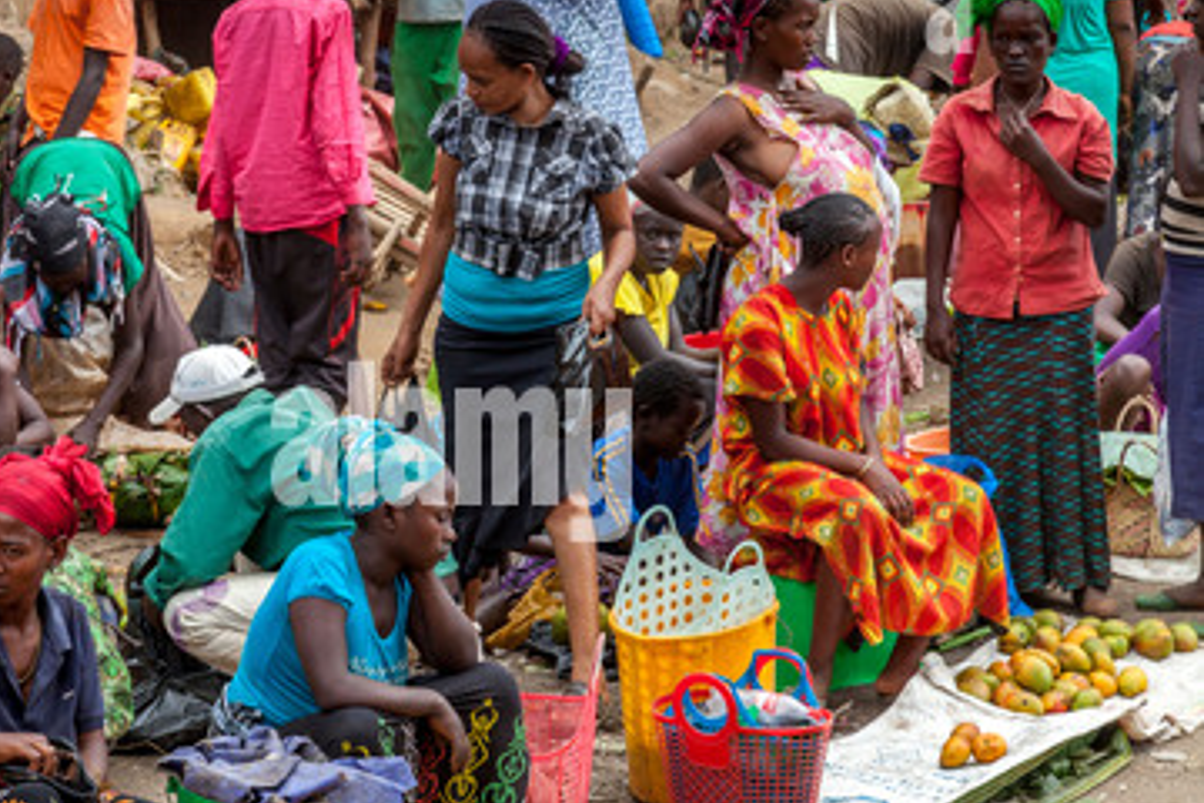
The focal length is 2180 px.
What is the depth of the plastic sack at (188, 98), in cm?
1130.5
